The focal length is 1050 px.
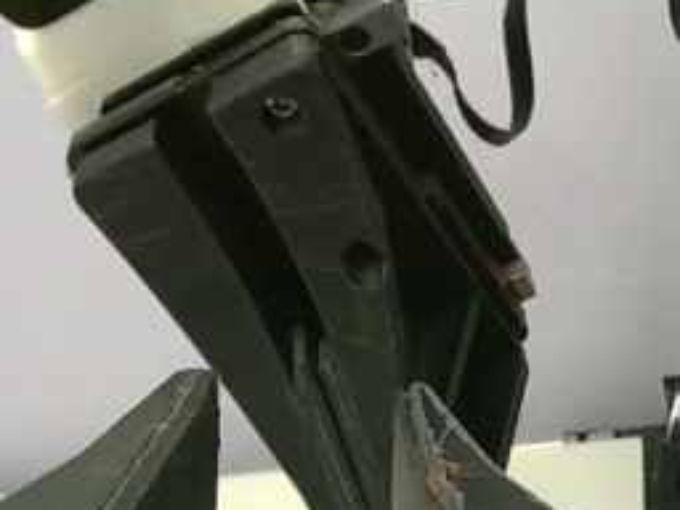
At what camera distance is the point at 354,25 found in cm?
20.6

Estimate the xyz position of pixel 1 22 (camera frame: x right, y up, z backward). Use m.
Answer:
(-0.282, 0.193, -0.871)

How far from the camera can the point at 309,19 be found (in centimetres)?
20.9

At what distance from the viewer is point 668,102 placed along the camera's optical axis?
30.30 inches

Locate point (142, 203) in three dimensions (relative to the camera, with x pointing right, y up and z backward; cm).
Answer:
(-3.9, 1.0, -20.8)

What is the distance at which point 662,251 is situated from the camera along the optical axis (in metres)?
0.816

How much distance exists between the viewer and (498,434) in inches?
9.28

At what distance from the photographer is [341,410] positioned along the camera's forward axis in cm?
20.7

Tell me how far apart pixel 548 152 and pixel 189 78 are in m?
0.626

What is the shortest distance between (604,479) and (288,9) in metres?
0.650

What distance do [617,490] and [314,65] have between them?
645 millimetres

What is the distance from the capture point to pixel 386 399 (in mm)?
204

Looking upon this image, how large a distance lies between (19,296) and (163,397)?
0.890m

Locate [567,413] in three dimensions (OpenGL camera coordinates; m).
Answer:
(0.194, -0.135, -0.891)

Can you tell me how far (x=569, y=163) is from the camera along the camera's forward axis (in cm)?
80.4

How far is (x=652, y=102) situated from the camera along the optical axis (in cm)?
77.2

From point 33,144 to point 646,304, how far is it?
535 mm

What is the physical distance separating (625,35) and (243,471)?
518 millimetres
